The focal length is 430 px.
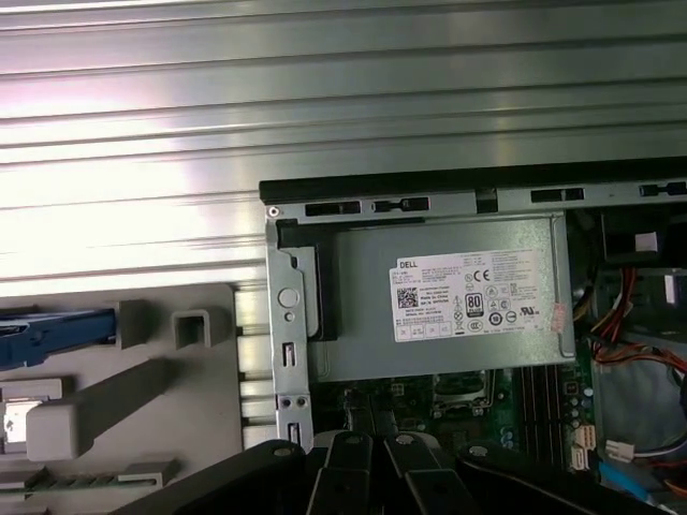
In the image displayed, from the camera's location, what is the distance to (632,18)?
380 mm

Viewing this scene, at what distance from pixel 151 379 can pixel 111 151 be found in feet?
0.661

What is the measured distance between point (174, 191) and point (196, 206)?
2.4 centimetres

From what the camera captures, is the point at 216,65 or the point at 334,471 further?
the point at 216,65

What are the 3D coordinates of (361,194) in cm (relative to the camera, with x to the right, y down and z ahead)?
(0.9, -3.3, 20.7)

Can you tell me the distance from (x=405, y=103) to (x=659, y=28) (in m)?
0.241

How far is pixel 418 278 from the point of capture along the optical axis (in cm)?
21.6

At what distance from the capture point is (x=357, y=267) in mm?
215

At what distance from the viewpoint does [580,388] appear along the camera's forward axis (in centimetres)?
35.5

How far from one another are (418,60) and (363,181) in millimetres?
228

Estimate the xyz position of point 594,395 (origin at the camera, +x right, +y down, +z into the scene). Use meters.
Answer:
(0.215, 0.113, 0.360)

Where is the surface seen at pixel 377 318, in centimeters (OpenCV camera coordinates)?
(1.7, 2.8, 21.5)

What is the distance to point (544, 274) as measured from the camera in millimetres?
217

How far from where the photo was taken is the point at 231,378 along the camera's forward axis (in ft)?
1.194

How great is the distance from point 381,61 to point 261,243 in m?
0.194

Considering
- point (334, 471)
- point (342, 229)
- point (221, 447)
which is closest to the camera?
point (334, 471)

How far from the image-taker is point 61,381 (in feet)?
1.147

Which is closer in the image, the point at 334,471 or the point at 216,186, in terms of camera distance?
the point at 334,471

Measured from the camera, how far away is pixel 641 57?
14.93 inches

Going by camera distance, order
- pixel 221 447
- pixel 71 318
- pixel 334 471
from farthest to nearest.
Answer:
pixel 221 447, pixel 71 318, pixel 334 471

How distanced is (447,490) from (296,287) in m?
0.126

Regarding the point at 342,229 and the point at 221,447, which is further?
the point at 221,447

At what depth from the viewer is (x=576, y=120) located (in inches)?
14.87
